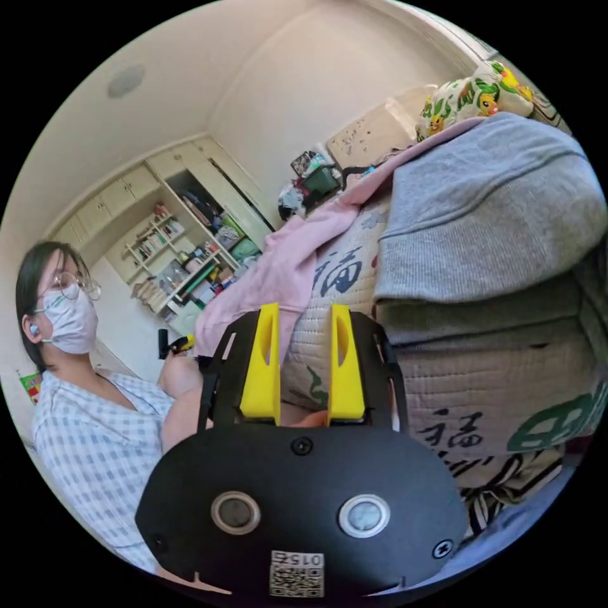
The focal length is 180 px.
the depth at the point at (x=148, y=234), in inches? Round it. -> 75 in.
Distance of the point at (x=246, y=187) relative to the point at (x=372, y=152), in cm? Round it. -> ~198 cm
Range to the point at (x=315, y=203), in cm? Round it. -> That's 200 cm.
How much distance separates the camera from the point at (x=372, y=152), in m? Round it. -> Roughly 1.47 m.
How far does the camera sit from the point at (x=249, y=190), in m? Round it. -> It's about 2.50 m away.
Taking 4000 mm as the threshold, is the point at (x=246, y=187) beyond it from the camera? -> No.
